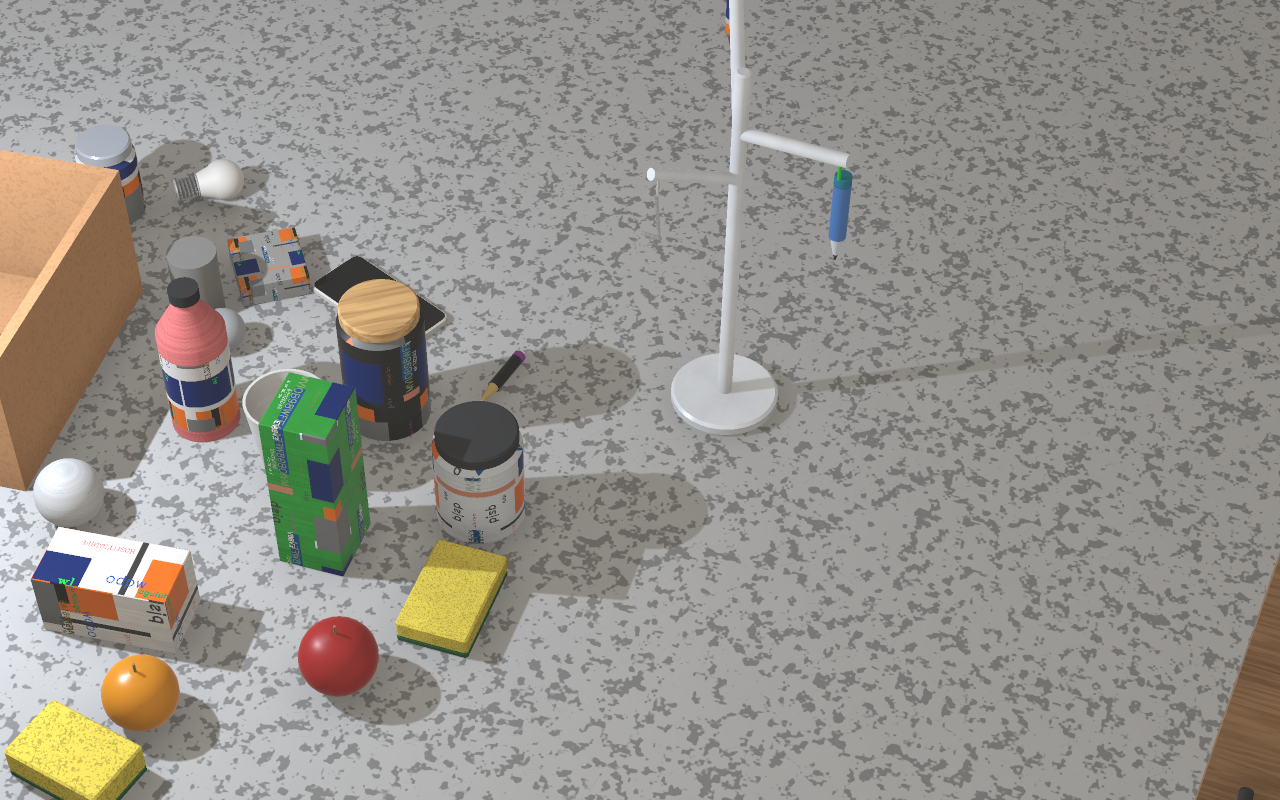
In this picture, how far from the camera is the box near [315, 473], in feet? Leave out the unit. 6.6
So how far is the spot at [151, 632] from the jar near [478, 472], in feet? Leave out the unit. 1.1
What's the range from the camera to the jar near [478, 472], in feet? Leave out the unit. 6.8
